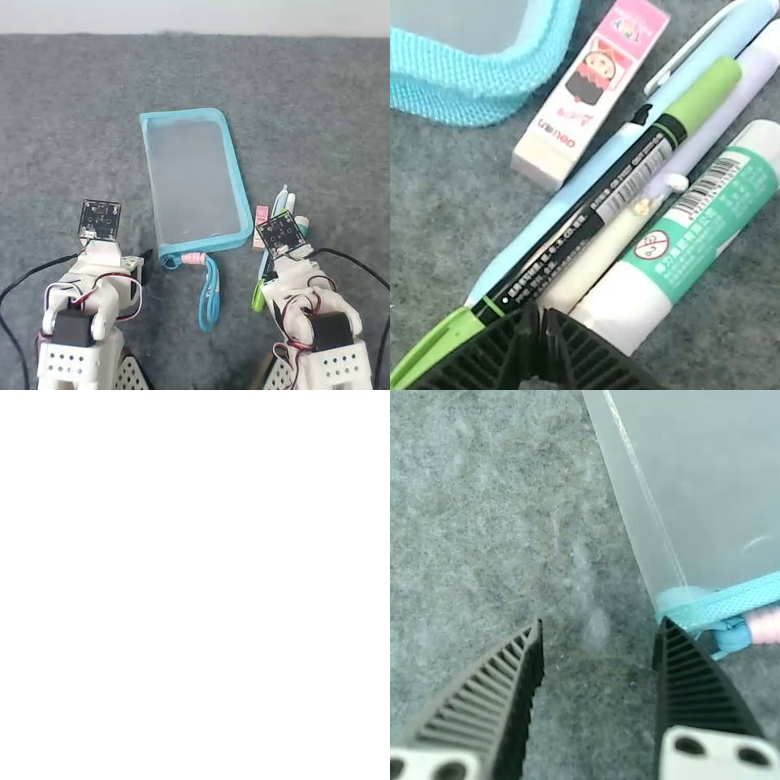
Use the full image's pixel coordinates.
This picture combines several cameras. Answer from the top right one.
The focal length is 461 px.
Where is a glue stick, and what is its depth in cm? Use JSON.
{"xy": [688, 236], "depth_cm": 12.6}
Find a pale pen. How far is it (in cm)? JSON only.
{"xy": [760, 51], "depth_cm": 14.1}
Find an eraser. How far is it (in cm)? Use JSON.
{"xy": [590, 87], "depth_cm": 12.5}
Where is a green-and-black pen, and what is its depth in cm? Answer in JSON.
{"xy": [616, 186], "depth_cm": 12.3}
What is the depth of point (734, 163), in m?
0.133
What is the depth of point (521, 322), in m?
0.112
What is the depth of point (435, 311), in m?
0.130
